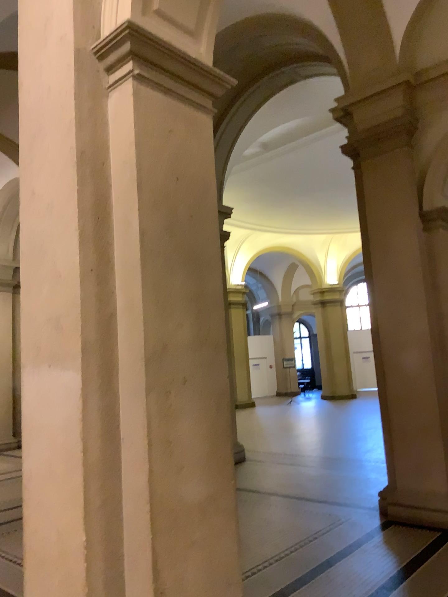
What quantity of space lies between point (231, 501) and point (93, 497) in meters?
0.68

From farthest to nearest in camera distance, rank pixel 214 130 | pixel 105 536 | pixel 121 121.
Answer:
pixel 214 130
pixel 121 121
pixel 105 536

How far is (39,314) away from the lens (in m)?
2.30

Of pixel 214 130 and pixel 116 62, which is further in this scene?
pixel 214 130

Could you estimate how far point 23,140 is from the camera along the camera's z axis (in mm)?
2436

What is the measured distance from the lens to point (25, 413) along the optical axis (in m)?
2.27

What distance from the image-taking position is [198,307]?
7.75ft

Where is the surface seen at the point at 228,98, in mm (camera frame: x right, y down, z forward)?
(31, -1059, 2703)

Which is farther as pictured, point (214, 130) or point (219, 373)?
point (214, 130)

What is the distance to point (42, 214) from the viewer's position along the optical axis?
2.34 metres

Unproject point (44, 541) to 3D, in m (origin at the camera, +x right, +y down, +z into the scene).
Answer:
(-0.79, 1.10, 2.19)

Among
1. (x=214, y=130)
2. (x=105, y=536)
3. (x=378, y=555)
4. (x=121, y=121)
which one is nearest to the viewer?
(x=105, y=536)

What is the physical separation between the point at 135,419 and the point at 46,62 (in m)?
1.78

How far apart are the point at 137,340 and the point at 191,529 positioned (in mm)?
844

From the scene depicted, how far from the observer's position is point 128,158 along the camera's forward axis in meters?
2.26

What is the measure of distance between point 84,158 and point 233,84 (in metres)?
0.98

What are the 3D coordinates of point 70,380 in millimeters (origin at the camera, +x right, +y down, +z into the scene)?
(-665, 383, 2156)

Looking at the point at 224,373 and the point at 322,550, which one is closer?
the point at 224,373

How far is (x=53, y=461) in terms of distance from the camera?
2182mm

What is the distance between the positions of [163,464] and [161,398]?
0.88 feet

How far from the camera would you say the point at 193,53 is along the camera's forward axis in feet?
8.30

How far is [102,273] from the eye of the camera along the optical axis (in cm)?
217

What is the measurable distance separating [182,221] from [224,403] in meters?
0.90
